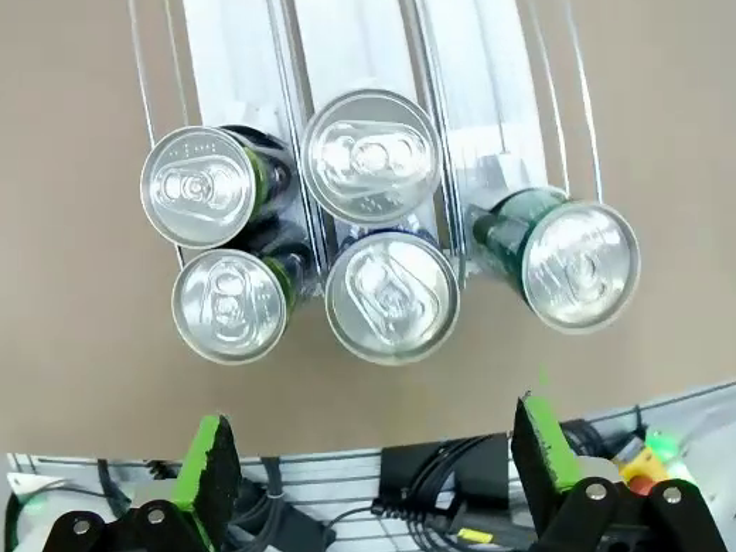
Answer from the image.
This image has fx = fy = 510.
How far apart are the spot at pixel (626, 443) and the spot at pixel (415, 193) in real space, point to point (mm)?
I get 500 millimetres.

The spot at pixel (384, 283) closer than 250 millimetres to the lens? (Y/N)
Y

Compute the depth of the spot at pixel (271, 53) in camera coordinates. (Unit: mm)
Looks like 301 millimetres.

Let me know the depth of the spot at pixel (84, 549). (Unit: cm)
About 8.2 centimetres from the camera.

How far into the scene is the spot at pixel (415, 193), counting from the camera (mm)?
The depth is 186 millimetres.

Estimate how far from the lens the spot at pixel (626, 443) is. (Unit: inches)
Looks like 20.8 inches.

